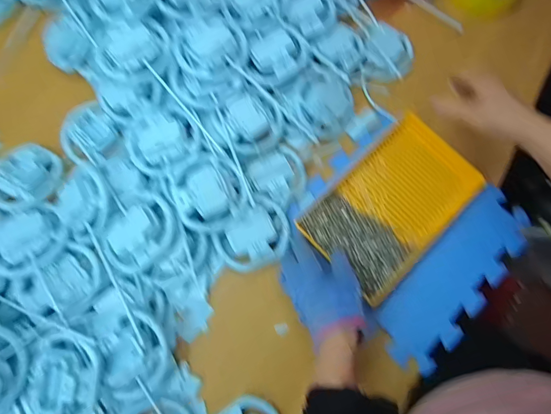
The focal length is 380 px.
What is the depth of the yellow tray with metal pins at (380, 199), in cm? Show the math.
Edge pixels: (326, 258), (444, 140)
Real size ≈ 23.9 cm
Size in the image = √((444 - 326)² + (258 - 140)²) = 167 px
Distance = focal length × real size / size in the image = 380 × 23.9 / 167 = 54.4 cm
